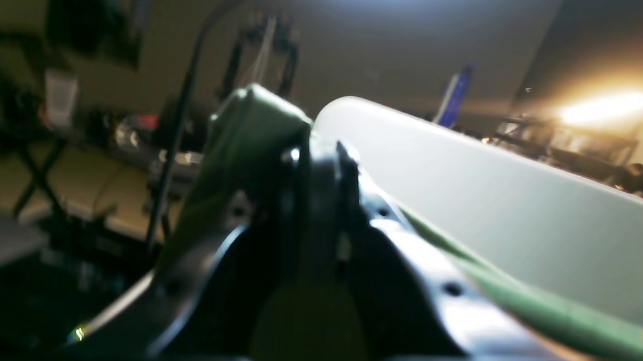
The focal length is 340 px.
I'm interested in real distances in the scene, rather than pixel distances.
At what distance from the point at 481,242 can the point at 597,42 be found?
314.3 cm

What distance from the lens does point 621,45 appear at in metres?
2.751

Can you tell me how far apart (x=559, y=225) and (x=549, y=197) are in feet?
0.181

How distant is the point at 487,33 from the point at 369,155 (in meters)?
2.814

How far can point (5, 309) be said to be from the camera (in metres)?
0.465

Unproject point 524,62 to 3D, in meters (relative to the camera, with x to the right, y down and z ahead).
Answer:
(1.684, -0.982, 2.848)

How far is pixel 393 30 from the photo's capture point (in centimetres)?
286.9

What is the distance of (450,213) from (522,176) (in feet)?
0.449

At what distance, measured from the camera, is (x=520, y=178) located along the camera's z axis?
602 millimetres

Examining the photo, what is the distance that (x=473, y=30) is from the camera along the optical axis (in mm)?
2834

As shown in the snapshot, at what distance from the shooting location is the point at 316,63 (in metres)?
2.950

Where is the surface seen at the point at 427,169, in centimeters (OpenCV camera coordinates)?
(18.9, -2.0, 60.9)

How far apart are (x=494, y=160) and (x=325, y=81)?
8.295ft

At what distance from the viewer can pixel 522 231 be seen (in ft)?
2.016

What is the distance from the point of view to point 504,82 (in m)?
2.885

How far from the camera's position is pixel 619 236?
605 millimetres

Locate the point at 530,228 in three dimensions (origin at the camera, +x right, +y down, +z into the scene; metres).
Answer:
(0.373, 0.087, 0.614)
